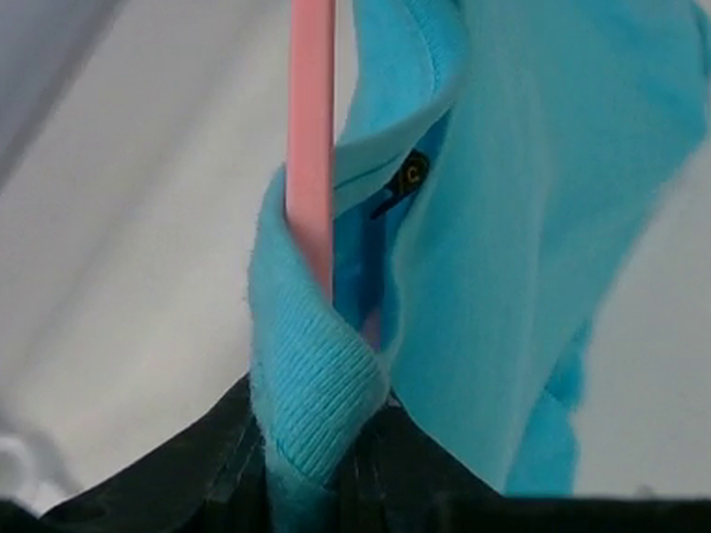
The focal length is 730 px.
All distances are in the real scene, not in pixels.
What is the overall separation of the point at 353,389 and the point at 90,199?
1.712ft

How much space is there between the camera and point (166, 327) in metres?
0.533

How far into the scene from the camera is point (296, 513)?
0.309 ft

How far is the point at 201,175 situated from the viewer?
21.46 inches

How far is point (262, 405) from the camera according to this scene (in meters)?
0.102

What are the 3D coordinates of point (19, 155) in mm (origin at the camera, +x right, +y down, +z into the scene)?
(-281, -93, 602)

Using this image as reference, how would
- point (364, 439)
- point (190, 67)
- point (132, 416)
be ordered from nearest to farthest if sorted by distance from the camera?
point (364, 439) < point (132, 416) < point (190, 67)

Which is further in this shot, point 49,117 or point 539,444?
point 49,117

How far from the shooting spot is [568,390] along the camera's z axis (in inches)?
17.07

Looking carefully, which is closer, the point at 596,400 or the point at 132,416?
the point at 596,400

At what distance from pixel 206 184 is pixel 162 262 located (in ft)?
0.221

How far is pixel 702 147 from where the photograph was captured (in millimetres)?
442

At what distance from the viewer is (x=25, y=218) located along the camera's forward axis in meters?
0.589

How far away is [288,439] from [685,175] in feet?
1.350

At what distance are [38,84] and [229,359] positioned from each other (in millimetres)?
296

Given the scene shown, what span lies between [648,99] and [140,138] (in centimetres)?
36.7

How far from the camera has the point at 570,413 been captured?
0.436 m

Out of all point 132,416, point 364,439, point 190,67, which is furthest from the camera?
point 190,67

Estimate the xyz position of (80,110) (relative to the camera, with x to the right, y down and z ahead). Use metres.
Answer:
(-0.224, -0.127, 0.590)

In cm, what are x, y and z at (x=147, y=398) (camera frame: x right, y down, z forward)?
(-15.3, 9.7, 52.8)

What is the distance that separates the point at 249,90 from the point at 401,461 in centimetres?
48.8

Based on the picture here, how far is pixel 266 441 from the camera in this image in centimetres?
10.0

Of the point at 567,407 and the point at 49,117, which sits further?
the point at 49,117
